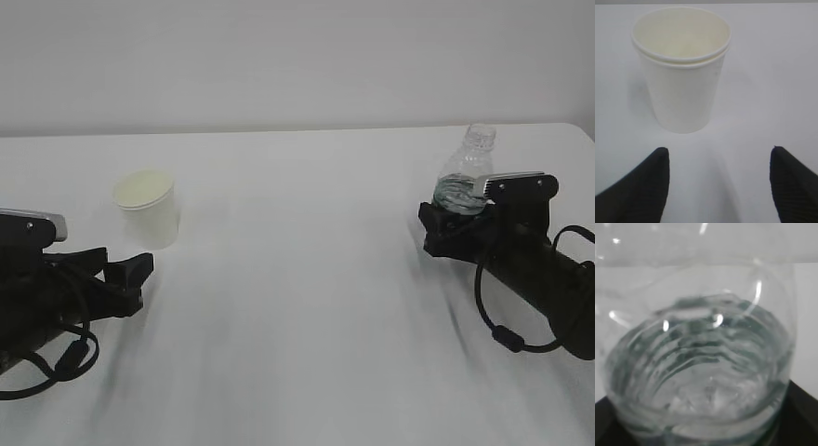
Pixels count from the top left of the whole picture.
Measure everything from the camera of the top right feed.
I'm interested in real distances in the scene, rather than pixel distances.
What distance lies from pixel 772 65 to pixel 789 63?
0.025 metres

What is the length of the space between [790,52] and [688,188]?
0.767 feet

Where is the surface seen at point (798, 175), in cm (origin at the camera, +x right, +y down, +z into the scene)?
(3.4, 2.4, 8.6)

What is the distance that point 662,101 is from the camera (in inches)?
6.61

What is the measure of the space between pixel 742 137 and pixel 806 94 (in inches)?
4.01

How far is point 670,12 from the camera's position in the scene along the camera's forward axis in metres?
0.167

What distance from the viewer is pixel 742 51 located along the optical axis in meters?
0.303

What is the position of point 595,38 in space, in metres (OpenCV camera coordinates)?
(-0.142, -0.094, 0.297)

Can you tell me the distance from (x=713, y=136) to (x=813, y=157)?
89 millimetres

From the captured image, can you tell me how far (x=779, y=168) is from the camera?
10.1 cm

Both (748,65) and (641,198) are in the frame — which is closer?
(641,198)

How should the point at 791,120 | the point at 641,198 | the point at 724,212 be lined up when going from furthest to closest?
1. the point at 791,120
2. the point at 724,212
3. the point at 641,198

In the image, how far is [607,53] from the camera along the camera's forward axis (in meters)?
0.278

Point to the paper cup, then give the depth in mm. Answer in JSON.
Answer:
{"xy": [682, 70], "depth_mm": 135}

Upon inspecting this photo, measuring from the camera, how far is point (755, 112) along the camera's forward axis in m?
0.231

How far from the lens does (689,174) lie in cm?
18.1

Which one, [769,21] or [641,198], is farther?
[769,21]

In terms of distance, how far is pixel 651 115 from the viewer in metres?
0.219
